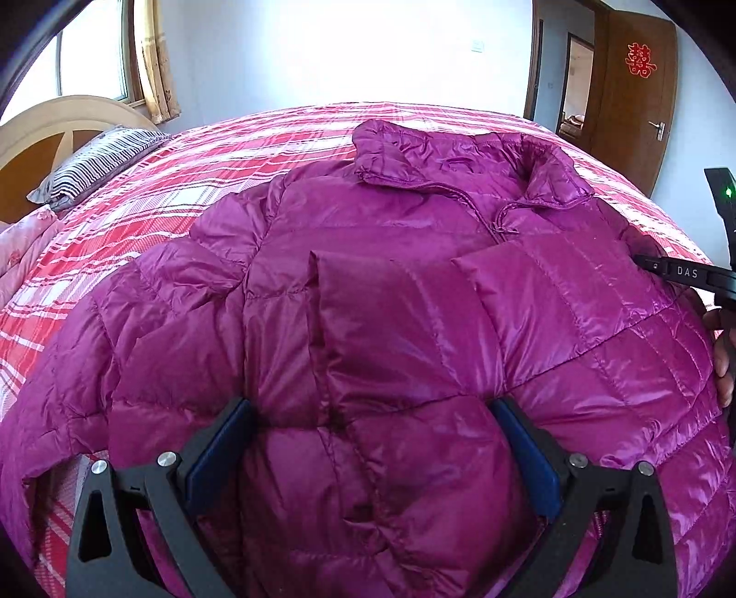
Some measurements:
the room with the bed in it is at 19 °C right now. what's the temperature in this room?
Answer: the room is at 19 °C.
Please tell me the depth of pixel (x=582, y=184) as seen from the camera. (in inches) A rough figure will do.
Answer: 7 inches
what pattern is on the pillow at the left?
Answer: dark and white stripes
farther from camera: pixel (x=259, y=485) or the bed at (x=193, y=184)?
Answer: the bed at (x=193, y=184)
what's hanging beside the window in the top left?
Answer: a curtain
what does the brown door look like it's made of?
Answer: wood
Measured from the camera, is pixel (x=371, y=398) farther than pixel (x=137, y=335)?
Answer: no
